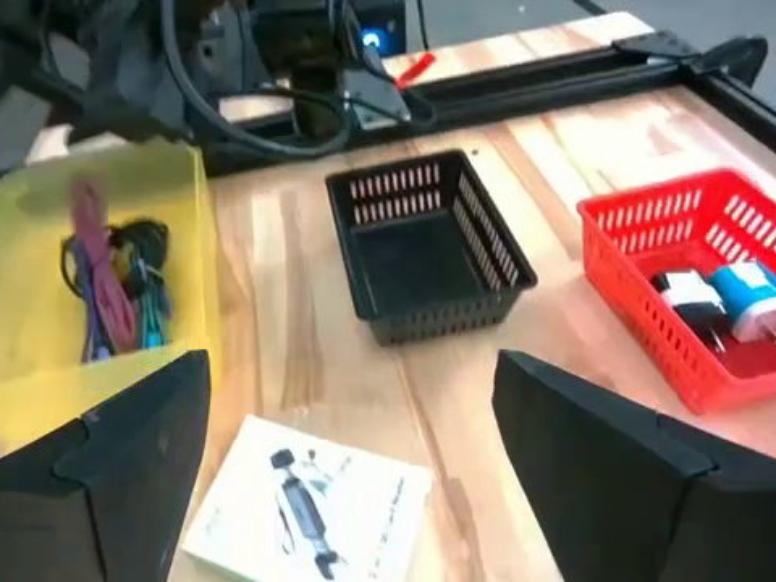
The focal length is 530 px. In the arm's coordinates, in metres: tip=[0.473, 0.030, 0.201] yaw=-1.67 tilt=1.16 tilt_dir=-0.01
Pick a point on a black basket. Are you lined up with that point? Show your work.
Black basket: at (435, 261)
Going straight down, the gripper lands: below the picture
Gap right in the picture ≈ 0.046 m
Gap up in the picture ≈ 0.243 m
Picture right, in the arm's axes = (cos(yaw), sin(yaw)) = (cos(-1.67), sin(-1.67)) = (-0.099, -0.995)
Picture up, in the arm's axes = (-sin(yaw), cos(yaw)) = (0.995, -0.099)
Move = gap right × picture right + gap up × picture up = 0.046 × (-0.099, -0.995) + 0.243 × (0.995, -0.099) = (0.237, -0.070) m
New position = tip + move = (0.473, 0.030) + (0.237, -0.070) = (0.710, -0.040) m
Length of the move = √(0.237² + (-0.070)²) = 0.247 m
Lined up (within 0.02 m)? 0.247 ≥ 0.02, so no
